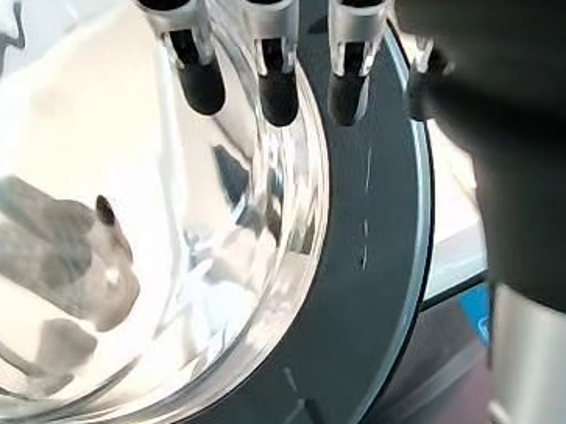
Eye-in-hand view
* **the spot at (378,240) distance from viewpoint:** 0.275 m.
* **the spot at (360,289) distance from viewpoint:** 0.273 m.
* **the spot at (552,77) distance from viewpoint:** 0.053 m.
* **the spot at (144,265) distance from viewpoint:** 0.279 m.
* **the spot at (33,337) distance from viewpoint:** 0.276 m.
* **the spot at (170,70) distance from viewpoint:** 0.287 m.
